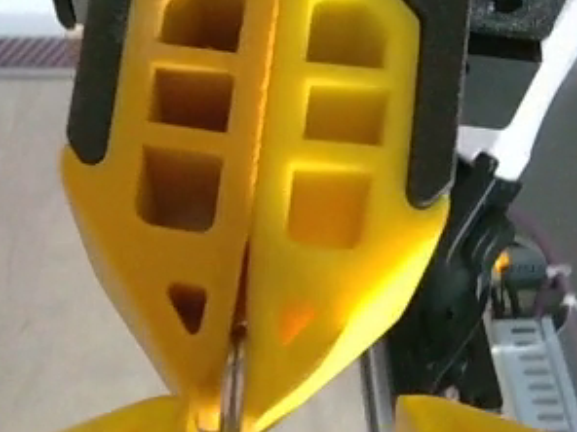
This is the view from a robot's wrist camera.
Prompt: Between the spot at pixel [213, 324] and the spot at pixel [501, 359], which is at greater depth?
A) the spot at pixel [501, 359]
B) the spot at pixel [213, 324]
Response: A

Prompt: Out of the spot at pixel [515, 263] and the spot at pixel [402, 304], which is closer in?
A) the spot at pixel [515, 263]
B) the spot at pixel [402, 304]
Response: B

Prompt: Depth reading at the spot at pixel [254, 248]?
A) 0.094 m
B) 0.140 m
C) 0.042 m
D) 0.063 m
Response: A

Prompt: Seen from the camera, which is farther off, the spot at pixel [18, 242] or the spot at pixel [406, 158]?
A) the spot at pixel [18, 242]
B) the spot at pixel [406, 158]
Response: A

Prompt: Find the distance between the spot at pixel [406, 158] and the spot at pixel [501, 359].
A) 0.260 m
B) 0.464 m
C) 1.479 m
D) 0.828 m
Response: B

Prompt: What is the true 3D distance from the spot at pixel [254, 248] to the spot at pixel [402, 304]? Report lengths in metres.
Response: 0.022 m

